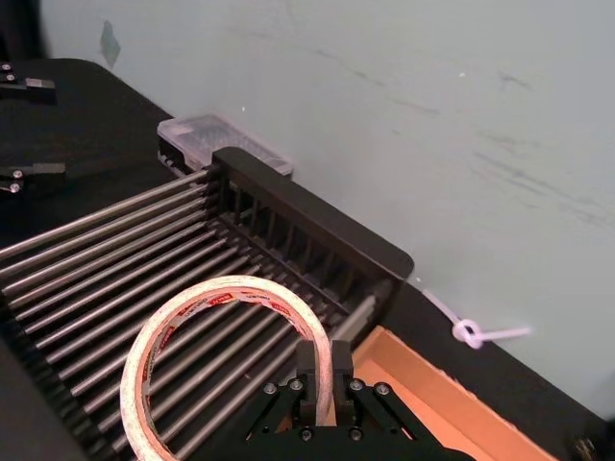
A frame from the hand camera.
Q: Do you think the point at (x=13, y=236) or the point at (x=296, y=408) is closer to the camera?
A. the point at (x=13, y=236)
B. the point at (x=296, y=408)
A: B.
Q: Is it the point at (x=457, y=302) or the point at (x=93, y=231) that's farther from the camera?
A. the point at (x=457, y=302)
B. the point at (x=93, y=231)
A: A.
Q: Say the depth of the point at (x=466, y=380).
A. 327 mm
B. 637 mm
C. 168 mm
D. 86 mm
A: A.
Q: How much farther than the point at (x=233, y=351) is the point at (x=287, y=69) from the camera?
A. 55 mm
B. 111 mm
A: B.
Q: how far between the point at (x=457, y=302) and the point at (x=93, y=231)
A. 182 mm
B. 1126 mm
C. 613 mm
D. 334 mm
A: D.
